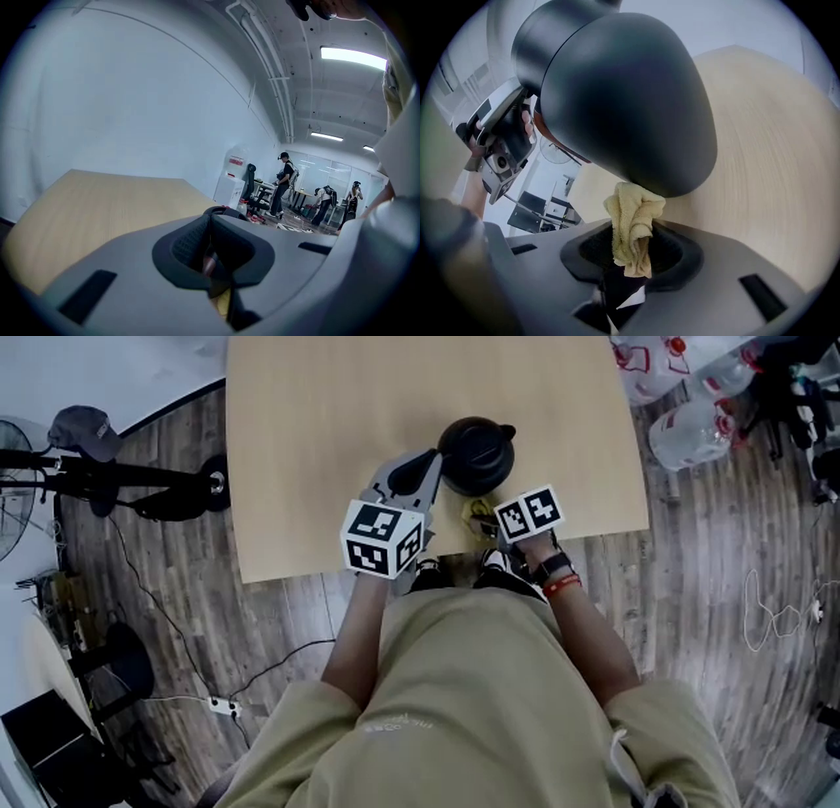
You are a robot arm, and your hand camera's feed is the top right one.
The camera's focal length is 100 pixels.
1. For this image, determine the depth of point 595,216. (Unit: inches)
roughly 10.4 inches
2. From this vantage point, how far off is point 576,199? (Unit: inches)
roughly 17.0 inches
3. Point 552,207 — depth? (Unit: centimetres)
roughly 263.9 centimetres
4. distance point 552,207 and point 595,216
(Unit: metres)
roughly 3.607 metres
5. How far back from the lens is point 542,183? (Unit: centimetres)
roughly 249.3 centimetres
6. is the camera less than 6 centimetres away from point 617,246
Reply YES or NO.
NO
